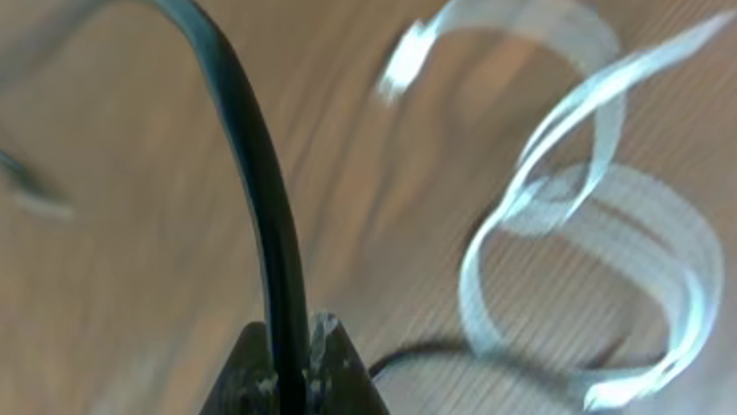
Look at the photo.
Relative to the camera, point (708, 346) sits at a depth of three hundred twenty-three millimetres.
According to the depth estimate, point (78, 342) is three hundred thirty-seven millimetres from the camera.
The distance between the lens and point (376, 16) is three hundred thirty millimetres.
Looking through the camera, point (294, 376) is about seventy-seven millimetres away.
